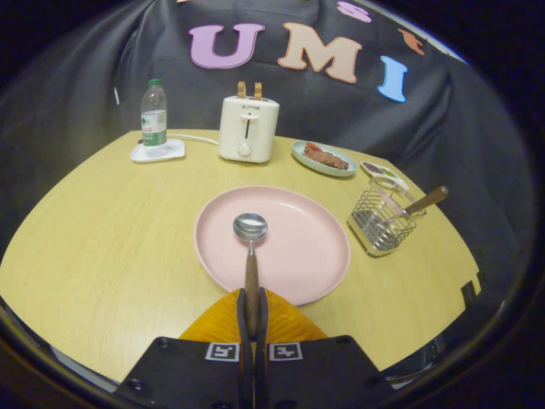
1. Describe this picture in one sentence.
A gripper holds a spoon over a pink plate on a light wooden table, with a white toaster, a bottle, a dish of food and a wire basket around it, and colorful letters on a dark cloth behind.
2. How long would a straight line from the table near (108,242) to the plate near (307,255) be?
272 mm
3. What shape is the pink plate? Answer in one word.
Round
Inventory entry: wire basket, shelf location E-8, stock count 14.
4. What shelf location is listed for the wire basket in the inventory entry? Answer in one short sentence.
The listed shelf location is E-8.
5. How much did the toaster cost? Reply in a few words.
The photo can't tell.
